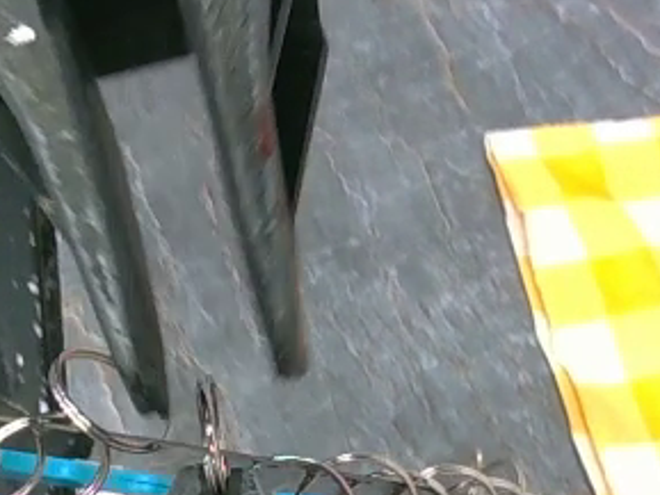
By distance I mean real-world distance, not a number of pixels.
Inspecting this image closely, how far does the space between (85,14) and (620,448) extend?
0.253 m

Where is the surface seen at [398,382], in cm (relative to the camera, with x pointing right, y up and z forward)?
(2.6, -5.2, 34.3)

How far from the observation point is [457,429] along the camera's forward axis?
0.336m

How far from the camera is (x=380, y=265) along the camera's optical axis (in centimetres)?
36.8

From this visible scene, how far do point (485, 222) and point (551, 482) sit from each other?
0.365 feet

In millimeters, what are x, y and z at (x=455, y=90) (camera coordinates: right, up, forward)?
(55, 68, 416)

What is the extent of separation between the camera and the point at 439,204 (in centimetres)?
38.5

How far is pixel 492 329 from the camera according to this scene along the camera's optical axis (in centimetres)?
35.8

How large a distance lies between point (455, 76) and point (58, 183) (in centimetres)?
31.8

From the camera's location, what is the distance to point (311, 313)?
13.94 inches

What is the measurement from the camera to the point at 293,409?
33.3 centimetres

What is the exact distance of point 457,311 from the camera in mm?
360

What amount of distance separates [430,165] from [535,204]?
0.047 metres

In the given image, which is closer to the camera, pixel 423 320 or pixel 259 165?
pixel 259 165

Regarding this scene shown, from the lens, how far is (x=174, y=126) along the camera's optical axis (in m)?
0.392

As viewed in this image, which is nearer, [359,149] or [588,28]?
[359,149]

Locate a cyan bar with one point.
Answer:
(49, 477)
